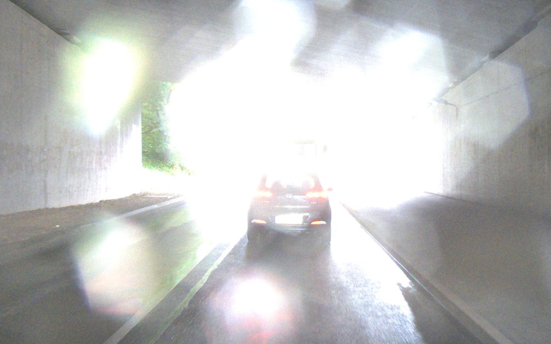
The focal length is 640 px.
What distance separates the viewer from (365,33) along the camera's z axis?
20148mm

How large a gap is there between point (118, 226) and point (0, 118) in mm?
3860

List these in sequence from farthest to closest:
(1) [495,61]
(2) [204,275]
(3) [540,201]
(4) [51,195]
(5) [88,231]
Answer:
(1) [495,61]
(4) [51,195]
(3) [540,201]
(5) [88,231]
(2) [204,275]

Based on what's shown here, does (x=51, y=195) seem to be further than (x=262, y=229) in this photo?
Yes

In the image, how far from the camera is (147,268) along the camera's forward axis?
976 centimetres

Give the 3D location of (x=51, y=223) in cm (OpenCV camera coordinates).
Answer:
(-531, 117, 1543)

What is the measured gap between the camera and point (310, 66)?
25.3m

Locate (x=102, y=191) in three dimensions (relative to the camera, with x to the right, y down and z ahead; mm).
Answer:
(-6419, 701, 24019)

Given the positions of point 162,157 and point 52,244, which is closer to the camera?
point 52,244

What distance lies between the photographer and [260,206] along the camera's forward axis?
40.1ft

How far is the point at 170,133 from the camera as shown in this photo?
36.1 m

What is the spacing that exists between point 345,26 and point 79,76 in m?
9.04

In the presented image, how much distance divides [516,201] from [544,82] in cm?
393

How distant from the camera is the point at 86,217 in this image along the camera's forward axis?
55.3 feet

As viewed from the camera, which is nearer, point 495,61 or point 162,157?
point 495,61

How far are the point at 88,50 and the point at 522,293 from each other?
19686mm

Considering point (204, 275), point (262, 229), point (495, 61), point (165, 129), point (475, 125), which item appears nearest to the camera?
point (204, 275)

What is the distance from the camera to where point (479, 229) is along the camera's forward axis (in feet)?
45.1

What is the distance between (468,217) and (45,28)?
12990 mm

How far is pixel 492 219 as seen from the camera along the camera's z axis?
53.1ft

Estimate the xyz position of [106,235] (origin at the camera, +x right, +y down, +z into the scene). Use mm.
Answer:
(-3636, 1303, 13888)

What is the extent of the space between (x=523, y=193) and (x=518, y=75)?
3.40 meters

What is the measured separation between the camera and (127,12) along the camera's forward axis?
1871cm
